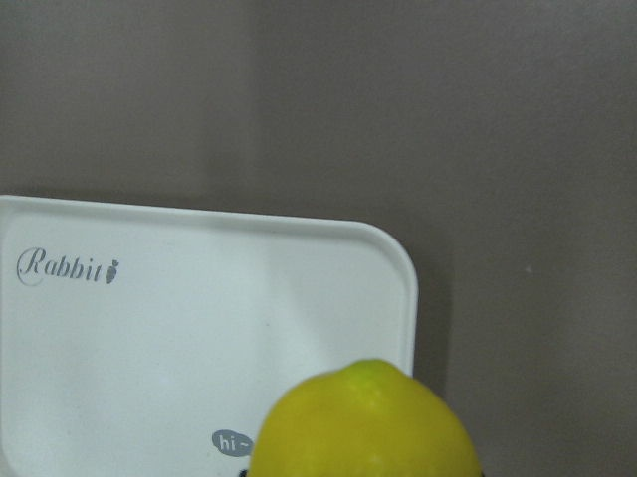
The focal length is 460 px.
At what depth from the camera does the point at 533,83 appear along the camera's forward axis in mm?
217

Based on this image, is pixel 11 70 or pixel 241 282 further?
pixel 11 70

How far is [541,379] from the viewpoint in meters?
0.22

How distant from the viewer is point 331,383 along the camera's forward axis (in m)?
0.17

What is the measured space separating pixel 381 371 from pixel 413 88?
0.14m

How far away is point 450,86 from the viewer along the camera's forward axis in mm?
228

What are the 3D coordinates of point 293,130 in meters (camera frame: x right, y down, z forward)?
(-0.015, -0.059, 0.254)

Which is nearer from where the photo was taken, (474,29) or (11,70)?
(474,29)

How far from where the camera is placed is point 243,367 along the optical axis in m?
0.27

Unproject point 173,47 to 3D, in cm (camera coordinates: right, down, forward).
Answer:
(-8.7, -11.3, 27.3)

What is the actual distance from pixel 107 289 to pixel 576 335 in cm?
27.0

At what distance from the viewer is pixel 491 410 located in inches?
9.15

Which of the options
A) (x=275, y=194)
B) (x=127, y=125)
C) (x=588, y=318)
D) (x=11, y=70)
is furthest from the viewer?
(x=11, y=70)

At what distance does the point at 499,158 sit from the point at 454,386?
11.7 cm

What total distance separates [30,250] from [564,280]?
0.33 metres

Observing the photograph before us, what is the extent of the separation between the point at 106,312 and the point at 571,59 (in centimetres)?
29.8

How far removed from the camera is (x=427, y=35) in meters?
0.23

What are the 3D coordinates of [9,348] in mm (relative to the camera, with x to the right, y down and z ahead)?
(-221, 79, 326)

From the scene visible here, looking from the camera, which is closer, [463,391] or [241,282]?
[463,391]

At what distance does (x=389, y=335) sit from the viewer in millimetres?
243

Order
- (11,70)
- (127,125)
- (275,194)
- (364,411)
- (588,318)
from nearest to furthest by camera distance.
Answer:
(364,411) → (588,318) → (275,194) → (127,125) → (11,70)

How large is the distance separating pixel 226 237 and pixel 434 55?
149 millimetres

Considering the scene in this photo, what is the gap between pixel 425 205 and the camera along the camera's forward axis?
23.5 cm
